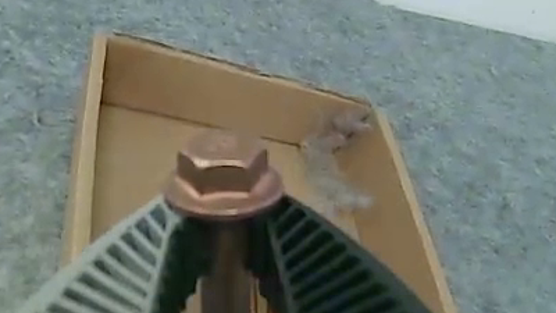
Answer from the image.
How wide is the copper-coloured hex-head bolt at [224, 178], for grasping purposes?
It measures about 2 centimeters.
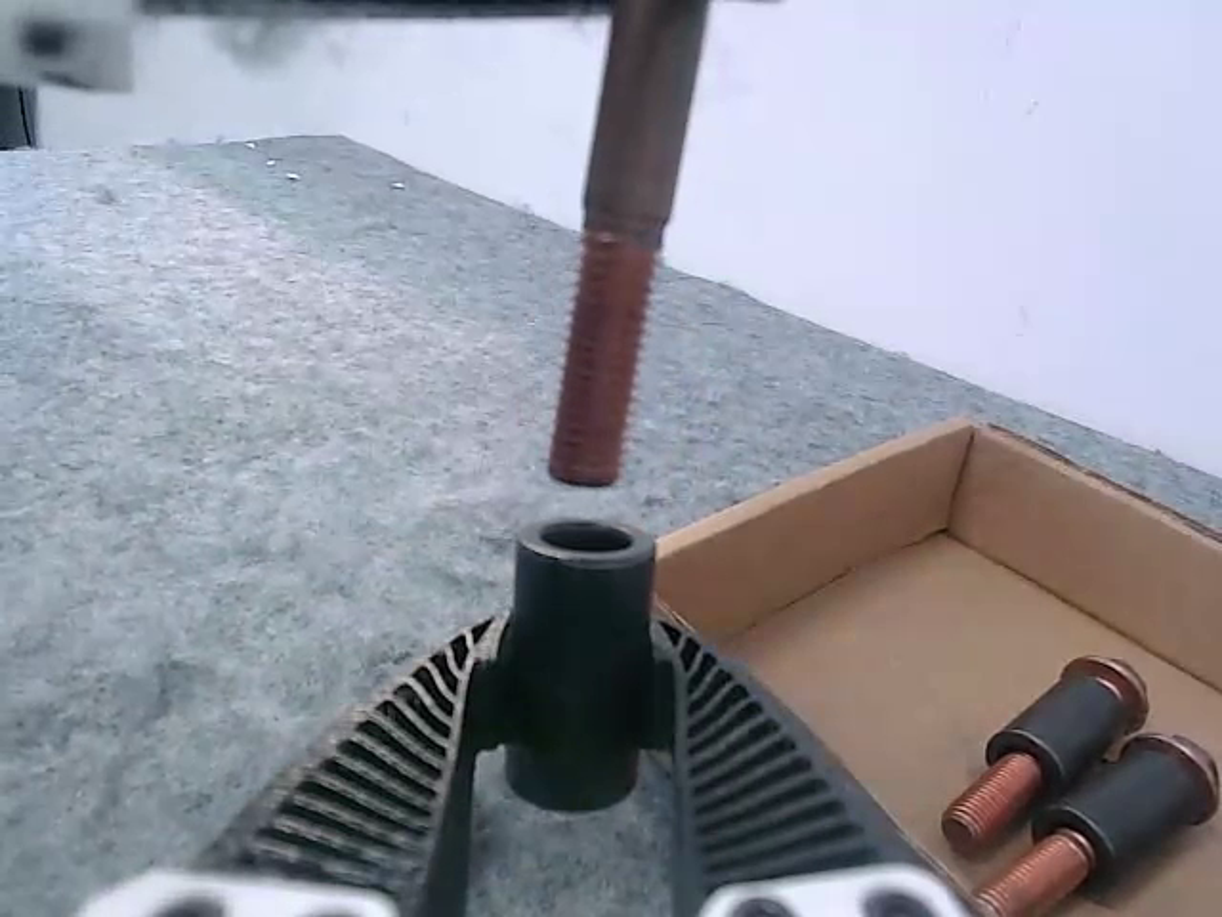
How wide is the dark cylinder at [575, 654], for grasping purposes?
It measures about 2 centimeters.
